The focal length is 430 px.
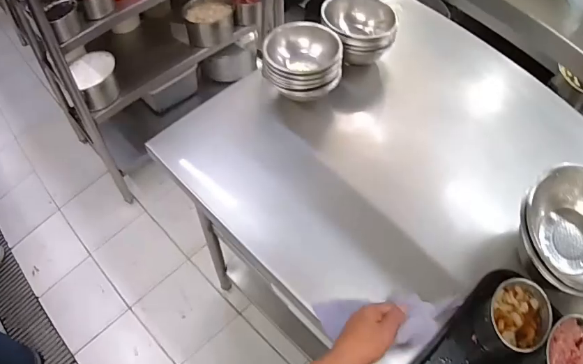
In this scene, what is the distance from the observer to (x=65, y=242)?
1.650 meters

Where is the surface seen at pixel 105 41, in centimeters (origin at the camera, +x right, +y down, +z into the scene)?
(-76.8, -60.2, 161.3)

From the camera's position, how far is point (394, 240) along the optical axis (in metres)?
0.819

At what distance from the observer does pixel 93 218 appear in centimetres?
169.6

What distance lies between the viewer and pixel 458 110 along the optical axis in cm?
104.6

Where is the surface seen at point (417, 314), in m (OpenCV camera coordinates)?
(0.185, 0.189, 0.586)

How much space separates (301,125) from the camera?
92.0 centimetres

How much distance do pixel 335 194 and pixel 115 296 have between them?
3.581 ft

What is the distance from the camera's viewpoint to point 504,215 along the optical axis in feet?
3.077

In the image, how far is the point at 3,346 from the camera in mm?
1163

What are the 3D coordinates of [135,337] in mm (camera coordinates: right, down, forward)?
(-588, 578, 1473)

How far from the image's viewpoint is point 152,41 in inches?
63.00

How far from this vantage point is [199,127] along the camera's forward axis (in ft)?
3.067
